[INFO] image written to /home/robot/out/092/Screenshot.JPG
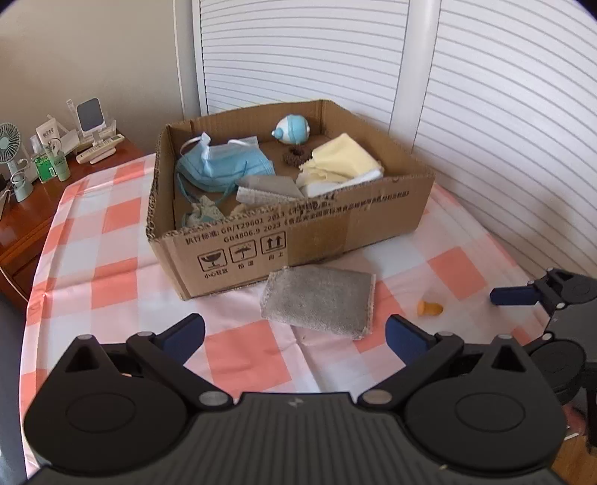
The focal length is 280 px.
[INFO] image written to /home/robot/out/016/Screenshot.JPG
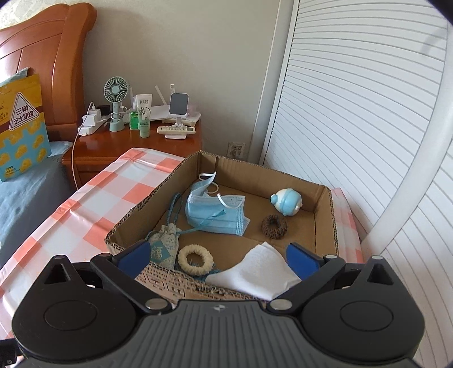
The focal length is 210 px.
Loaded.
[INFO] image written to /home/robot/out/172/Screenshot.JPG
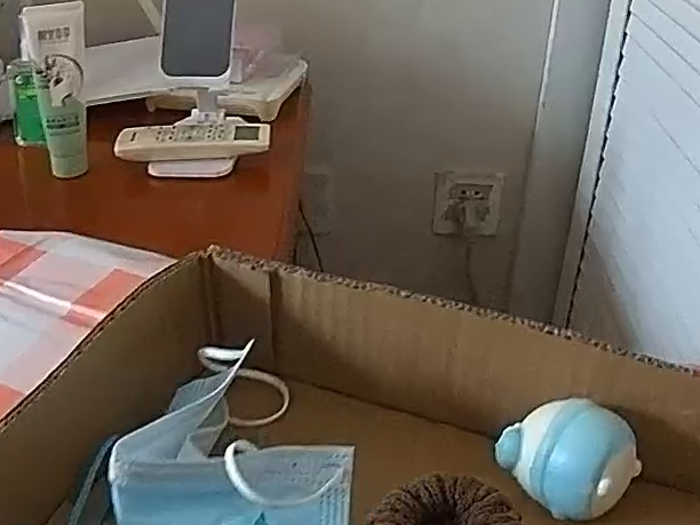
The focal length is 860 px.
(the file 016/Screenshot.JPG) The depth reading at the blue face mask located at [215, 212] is 30 cm.
